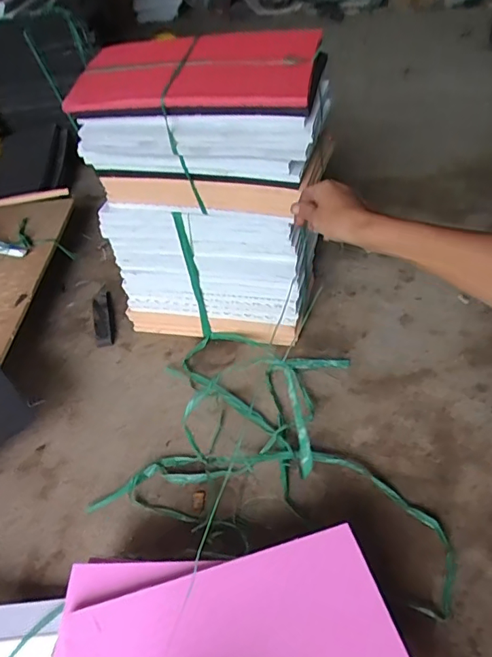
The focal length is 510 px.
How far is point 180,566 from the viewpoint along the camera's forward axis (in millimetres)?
504

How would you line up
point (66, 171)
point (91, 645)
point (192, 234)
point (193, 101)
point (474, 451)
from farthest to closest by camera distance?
1. point (66, 171)
2. point (192, 234)
3. point (474, 451)
4. point (193, 101)
5. point (91, 645)

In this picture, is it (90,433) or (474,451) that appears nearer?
(474,451)

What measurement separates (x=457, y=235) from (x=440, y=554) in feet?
1.17

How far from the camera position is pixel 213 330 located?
83.3 cm

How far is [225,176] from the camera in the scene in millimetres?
624

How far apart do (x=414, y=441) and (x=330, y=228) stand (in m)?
0.33

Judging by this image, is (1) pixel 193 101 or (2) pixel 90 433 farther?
(2) pixel 90 433

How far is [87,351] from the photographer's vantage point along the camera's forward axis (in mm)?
869

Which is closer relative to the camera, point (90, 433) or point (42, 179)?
point (90, 433)

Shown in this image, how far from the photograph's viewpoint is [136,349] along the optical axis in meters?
0.86

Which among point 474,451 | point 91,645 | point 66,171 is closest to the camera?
point 91,645

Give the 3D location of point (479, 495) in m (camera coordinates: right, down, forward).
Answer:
(0.279, 0.199, 0.607)

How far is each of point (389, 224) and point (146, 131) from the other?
0.31m

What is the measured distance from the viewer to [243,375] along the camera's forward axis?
2.484 feet

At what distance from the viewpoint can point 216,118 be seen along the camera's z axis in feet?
1.83

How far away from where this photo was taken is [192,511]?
0.64 metres

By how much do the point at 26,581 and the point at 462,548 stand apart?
0.50 meters

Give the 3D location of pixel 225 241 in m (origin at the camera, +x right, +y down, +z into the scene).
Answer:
(-0.029, -0.123, 0.720)

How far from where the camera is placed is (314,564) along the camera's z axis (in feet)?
1.60

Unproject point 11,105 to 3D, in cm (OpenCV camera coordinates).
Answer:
(-60.4, -57.5, 130.8)

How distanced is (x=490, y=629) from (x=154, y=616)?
33.4cm

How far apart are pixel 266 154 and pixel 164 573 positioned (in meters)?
0.45
